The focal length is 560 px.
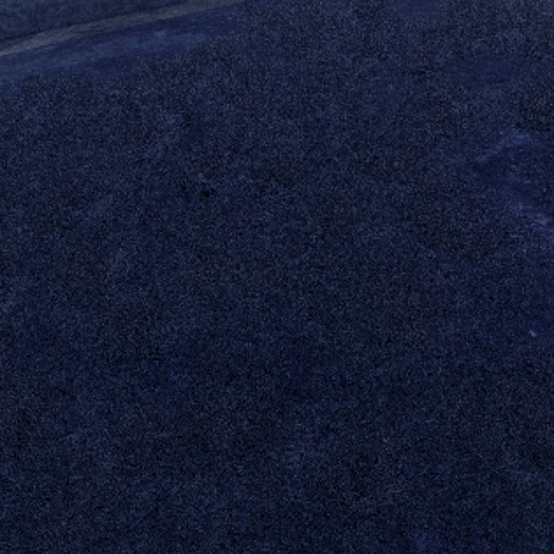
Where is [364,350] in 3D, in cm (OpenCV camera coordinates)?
(55, 45, 398)

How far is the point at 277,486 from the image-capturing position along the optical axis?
129 inches

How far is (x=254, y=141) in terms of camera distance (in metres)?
6.21

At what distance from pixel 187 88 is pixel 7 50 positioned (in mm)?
5616

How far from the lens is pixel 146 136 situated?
603 centimetres

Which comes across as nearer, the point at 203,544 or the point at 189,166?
the point at 203,544

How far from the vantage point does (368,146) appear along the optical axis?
5.91m

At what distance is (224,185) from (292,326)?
2.09m

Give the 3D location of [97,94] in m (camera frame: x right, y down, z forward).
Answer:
(-2.47, -2.52, 7.19)

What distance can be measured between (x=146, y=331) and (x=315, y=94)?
3814 millimetres

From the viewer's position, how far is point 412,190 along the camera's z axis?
5.00 m

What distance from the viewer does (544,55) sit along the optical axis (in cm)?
660

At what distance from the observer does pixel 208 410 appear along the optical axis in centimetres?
357

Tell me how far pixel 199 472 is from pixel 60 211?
9.45 ft

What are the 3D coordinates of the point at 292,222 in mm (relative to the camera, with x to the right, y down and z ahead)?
(113, -480, 4751)

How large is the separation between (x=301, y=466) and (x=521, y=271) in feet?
7.34

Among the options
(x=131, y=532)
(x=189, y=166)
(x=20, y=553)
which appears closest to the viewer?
(x=20, y=553)

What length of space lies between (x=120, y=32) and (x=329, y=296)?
866cm

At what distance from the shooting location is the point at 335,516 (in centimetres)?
319

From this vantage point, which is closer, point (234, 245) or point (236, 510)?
point (236, 510)

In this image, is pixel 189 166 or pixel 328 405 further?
pixel 189 166

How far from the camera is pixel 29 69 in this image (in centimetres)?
927

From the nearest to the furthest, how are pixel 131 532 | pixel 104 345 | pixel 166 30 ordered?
pixel 131 532 → pixel 104 345 → pixel 166 30
